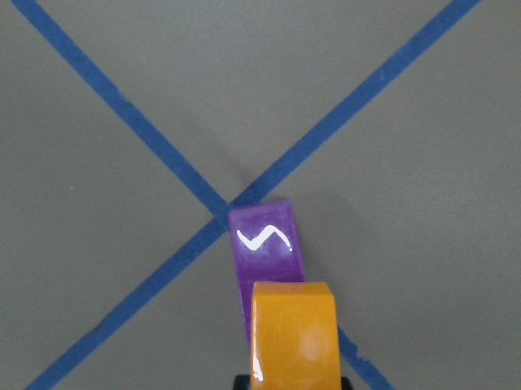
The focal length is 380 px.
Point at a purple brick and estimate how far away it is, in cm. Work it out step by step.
Location: (263, 229)
Edges: (238, 277), (302, 266)
Span in pixels = sqrt((302 - 238)^2 + (277 - 266)^2) = 65 px
Physical span: about 2.9 cm
Distance = focal length * physical span / span in pixels = 380 * 2.9 / 65 = 17.0 cm
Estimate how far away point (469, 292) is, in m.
0.196
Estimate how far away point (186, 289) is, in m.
0.202
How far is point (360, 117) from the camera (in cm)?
19.4
